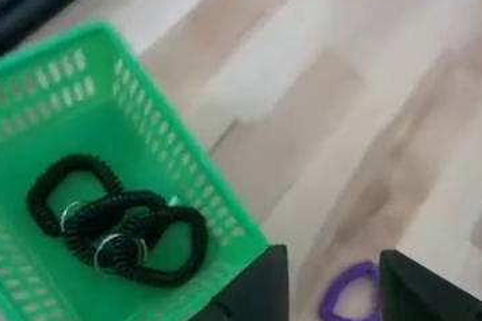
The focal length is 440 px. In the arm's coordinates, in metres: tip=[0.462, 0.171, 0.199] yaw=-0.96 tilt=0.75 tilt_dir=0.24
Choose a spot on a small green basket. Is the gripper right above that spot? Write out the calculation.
Small green basket: pixel (67, 119)
Going straight down, the gripper lands at: (225, 315)
Error right in the image ≈ -0.103 m
Error up in the image ≈ 0.110 m
Image right, in the arm's axes = (cos(yaw), sin(yaw)) = (cos(-0.96), sin(-0.96)) = (0.574, -0.819)
Image up, in the arm's axes = (-sin(yaw), cos(yaw)) = (0.819, 0.574)
Move = error right × image right + error up × image up = -0.103 × (0.574, -0.819) + 0.110 × (0.819, 0.574) = (0.031, 0.147) m
Goal = tip + move = (0.462, 0.171) + (0.031, 0.147) = (0.493, 0.318) m
Distance to move = √(0.031² + 0.147²) = 0.150 m
Lined up (within 0.02 m)? 0.150 ≥ 0.02, so no
